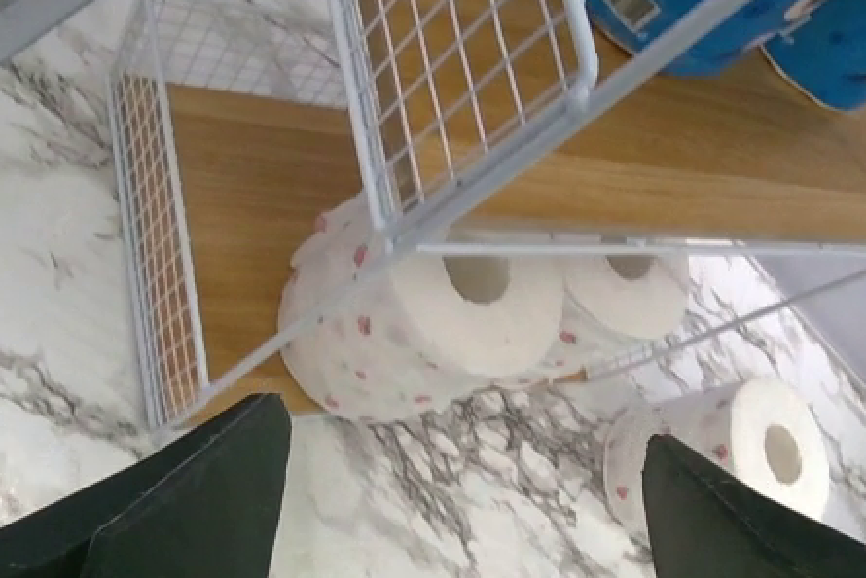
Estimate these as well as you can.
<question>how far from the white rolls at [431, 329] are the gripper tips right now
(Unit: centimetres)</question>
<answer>19</answer>
